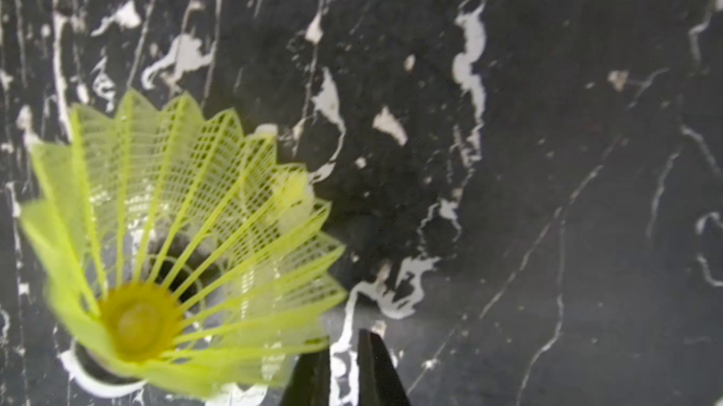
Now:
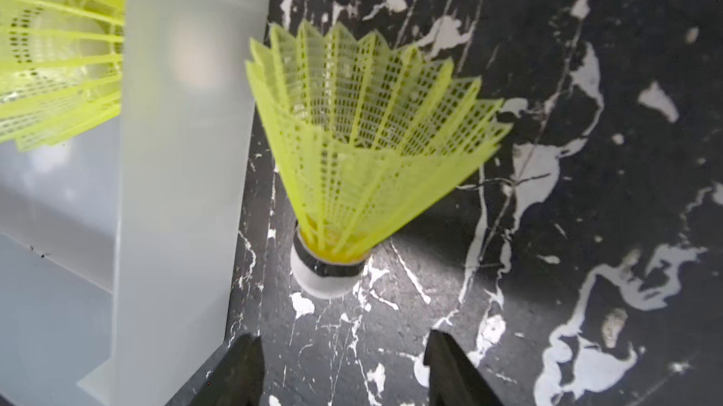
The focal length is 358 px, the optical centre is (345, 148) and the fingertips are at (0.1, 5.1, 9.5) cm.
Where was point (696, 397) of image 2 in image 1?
[445, 387]
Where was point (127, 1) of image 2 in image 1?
out of view
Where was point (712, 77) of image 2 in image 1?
[428, 103]
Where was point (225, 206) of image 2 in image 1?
out of view
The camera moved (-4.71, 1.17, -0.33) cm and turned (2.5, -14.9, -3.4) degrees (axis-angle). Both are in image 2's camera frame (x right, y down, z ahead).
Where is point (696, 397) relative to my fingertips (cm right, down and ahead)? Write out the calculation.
Match in image 1: (445, 387)
Lens distortion: small
Without the rotation = (445, 387) rotated by (-2.5, 14.9, 3.4) degrees = (543, 449)
Disparity in x = 543 − 696 = -153 px
Pixels from centre = 543 − 345 = 198 px
Depth = (focal length × move right − pixels from centre × move ahead) / disparity = (358 × (-4.71) − 198 × (-0.33)) / (-153) = (-1686.18 − (-65.34)) / (-153) = -1620.84 / (-153) = 10.6 cm
Right of the camera ≈ 10.4 cm
Down from the camera ≈ 6.9 cm
From the fingertips = (right, down, depth) − fingertips = (10.4, 6.9, 10.6) − (0.1, 5.1, 9.5) = (10.3, 1.8, 1.1) cm
Is that point where the fingertips would close? no
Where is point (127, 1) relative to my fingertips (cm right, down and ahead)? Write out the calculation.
Match in image 1: out of view, so can't triangulate
Estimated depth ≈ 7.9 cm
Right of the camera ≈ -4.8 cm
Down from the camera ≈ -3.0 cm
From the fingertips = (right, down, depth) − fingertips = (-4.8, -3.0, 7.9) − (0.1, 5.1, 9.5) = (-4.9, -8.1, -1.6) cm
Is that point where the fingertips would close? no
